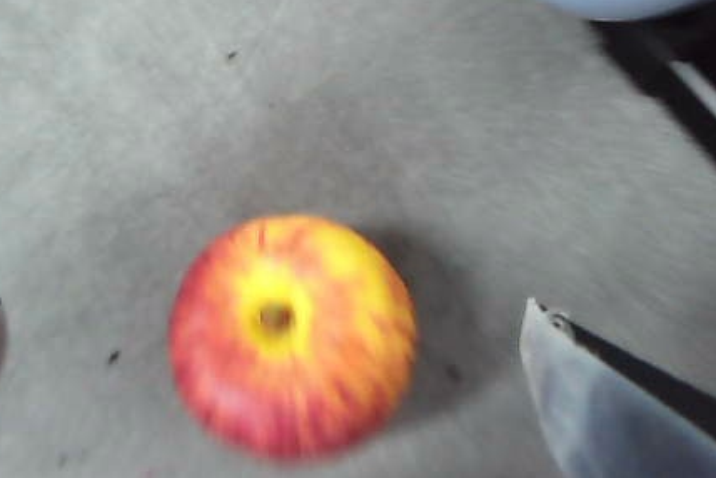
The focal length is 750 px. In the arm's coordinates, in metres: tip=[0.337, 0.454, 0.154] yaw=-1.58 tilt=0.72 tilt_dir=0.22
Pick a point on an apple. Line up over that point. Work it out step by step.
Apple: at (292, 331)
Where the gripper would land: (329, 356)
Offset right in the image ~ -0.010 m
Offset up in the image ~ 0.006 m
Image right, in the arm's axes = (cos(yaw), sin(yaw)) = (cos(-1.58), sin(-1.58)) = (-0.009, -1.000)
Image up, in the arm's axes = (-sin(yaw), cos(yaw)) = (1.000, -0.009)
Move = offset right * image right + offset up * image up = -0.010 * (-0.009, -1.000) + 0.006 * (1.000, -0.009) = (0.006, 0.010) m
Goal = tip + move = (0.337, 0.454) + (0.006, 0.010) = (0.343, 0.464) m
Length of the move = sqrt(0.006**2 + 0.010**2) = 0.012 m
Already lined up (within 0.02 m)? 0.012 < 0.02, so yes
